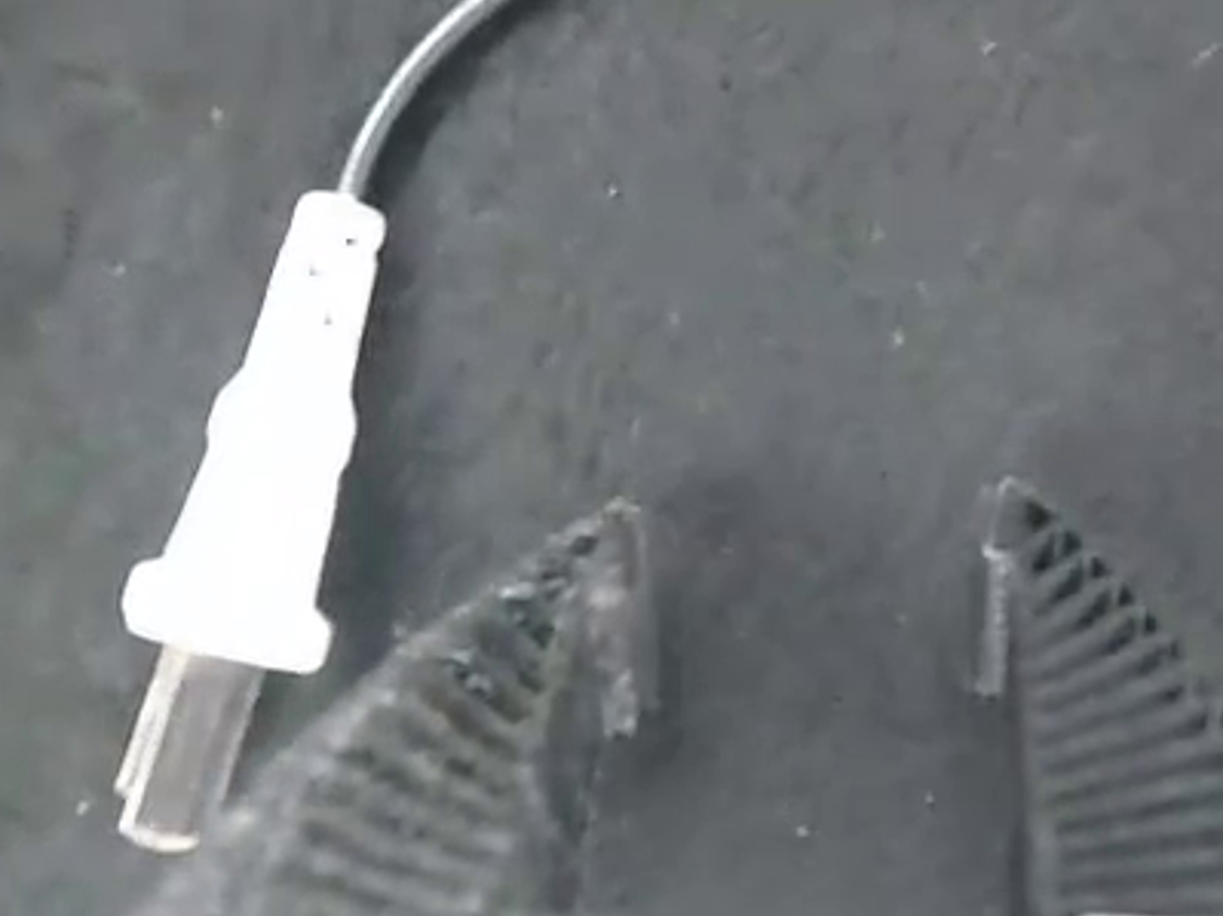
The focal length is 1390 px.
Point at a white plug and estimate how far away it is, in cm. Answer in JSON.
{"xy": [231, 583], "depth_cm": 11.3}
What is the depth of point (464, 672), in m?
0.103
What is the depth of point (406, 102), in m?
0.123
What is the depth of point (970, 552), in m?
0.139
